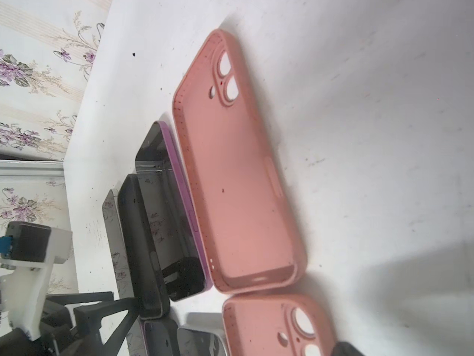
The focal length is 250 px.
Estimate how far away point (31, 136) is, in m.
0.625
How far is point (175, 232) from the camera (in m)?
0.224
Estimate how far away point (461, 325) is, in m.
0.085
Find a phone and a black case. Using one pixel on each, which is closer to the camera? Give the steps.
Phone: pixel (113, 238), depth ≈ 36.6 cm
Black case: pixel (142, 238), depth ≈ 27.8 cm
Depths: 27.8 < 36.6
Closer to the camera: black case
